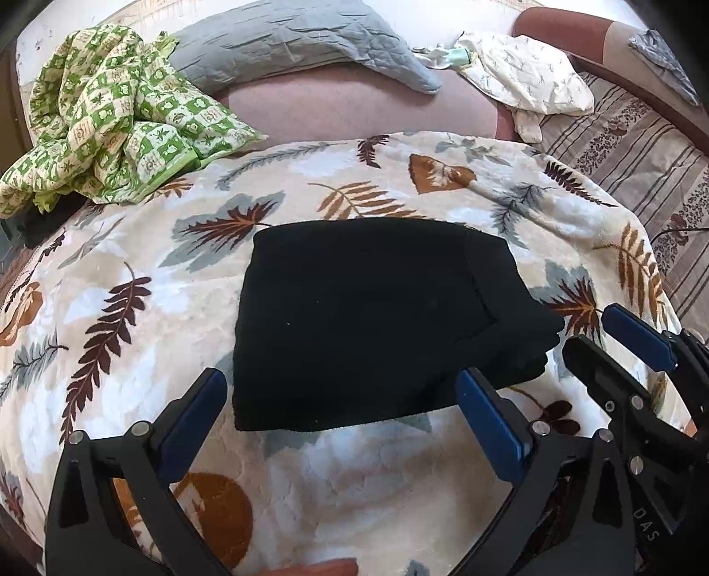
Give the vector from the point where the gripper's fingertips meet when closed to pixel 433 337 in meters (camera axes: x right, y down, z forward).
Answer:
(0.054, -0.007, 0.020)

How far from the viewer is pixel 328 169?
37.7 centimetres

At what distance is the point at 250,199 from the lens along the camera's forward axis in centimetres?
32.7

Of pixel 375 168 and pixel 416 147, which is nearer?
pixel 375 168

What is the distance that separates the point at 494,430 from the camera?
72 millimetres

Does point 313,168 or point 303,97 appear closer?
point 313,168

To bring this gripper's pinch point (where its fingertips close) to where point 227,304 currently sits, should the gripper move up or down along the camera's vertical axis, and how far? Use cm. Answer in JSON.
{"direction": "up", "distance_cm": 2.2}

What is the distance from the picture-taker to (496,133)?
517mm

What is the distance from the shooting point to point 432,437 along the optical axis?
0.465 ft

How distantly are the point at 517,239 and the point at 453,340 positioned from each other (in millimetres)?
206

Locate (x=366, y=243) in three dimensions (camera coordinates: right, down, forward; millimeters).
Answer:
(18, -33, 194)

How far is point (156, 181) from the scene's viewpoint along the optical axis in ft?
1.149

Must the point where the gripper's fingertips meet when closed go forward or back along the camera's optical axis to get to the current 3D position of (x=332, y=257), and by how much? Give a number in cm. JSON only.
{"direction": "forward", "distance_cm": 5.8}

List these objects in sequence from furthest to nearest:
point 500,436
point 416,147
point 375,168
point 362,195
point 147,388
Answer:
point 416,147
point 375,168
point 362,195
point 147,388
point 500,436

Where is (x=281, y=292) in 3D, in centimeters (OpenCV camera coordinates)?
(-3.9, 0.2, 17.6)

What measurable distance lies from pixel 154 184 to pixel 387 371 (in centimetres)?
44.8

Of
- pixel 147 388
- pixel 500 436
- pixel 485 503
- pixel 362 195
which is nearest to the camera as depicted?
pixel 500 436

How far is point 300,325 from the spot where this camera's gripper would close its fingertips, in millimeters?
40

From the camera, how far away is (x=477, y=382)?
0.306 feet

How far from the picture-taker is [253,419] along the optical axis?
138 millimetres

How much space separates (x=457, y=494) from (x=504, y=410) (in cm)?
9.0

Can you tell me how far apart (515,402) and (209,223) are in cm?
35.1

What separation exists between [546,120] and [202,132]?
30.36 inches

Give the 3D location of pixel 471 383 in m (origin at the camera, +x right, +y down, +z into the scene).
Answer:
(0.052, 0.037, 0.096)

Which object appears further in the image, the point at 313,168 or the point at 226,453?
the point at 313,168

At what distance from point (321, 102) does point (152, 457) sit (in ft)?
1.940

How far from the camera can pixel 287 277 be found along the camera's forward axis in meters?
0.183
